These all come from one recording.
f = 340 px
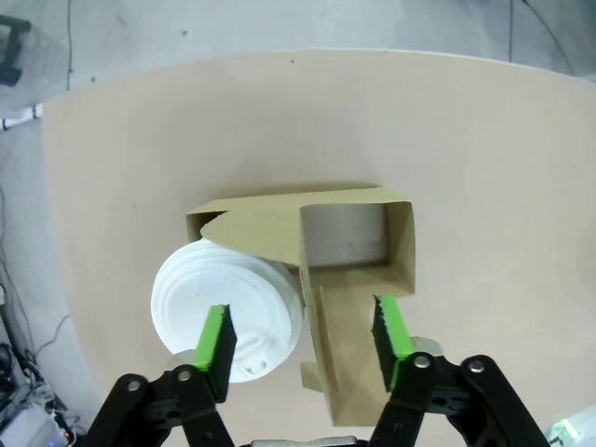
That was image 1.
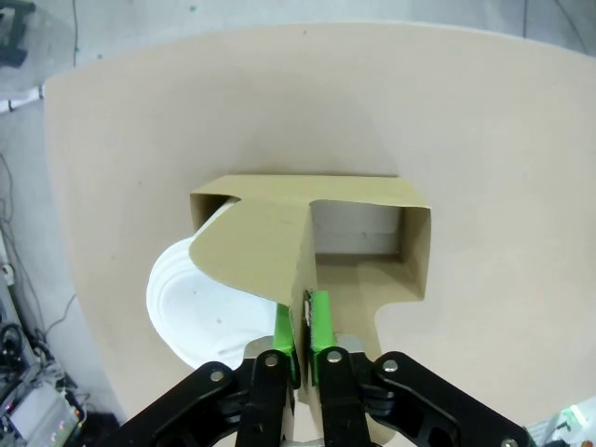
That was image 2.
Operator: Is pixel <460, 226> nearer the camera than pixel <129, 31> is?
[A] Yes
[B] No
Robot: [A] Yes
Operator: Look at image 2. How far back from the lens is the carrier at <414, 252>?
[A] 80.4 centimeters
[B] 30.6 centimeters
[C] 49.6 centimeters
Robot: [B] 30.6 centimeters
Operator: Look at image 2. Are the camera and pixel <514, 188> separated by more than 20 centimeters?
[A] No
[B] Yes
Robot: [B] Yes
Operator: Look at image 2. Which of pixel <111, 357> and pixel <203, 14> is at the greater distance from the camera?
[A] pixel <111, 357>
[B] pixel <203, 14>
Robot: [B] pixel <203, 14>
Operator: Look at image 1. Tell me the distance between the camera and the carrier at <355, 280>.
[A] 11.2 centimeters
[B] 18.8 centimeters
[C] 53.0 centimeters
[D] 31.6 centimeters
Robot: [D] 31.6 centimeters
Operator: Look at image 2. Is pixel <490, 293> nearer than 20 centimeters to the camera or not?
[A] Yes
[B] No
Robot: [B] No
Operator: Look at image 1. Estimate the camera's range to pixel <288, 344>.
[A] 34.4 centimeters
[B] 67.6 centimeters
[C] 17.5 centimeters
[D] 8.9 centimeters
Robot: [C] 17.5 centimeters
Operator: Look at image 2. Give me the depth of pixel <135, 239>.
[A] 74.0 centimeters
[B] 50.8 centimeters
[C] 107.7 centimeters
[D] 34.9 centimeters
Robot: [D] 34.9 centimeters
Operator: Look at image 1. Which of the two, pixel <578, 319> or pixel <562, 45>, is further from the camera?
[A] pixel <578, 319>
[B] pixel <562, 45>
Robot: [B] pixel <562, 45>
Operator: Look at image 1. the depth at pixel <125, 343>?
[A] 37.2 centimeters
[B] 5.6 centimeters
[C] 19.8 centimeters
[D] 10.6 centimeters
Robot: [A] 37.2 centimeters
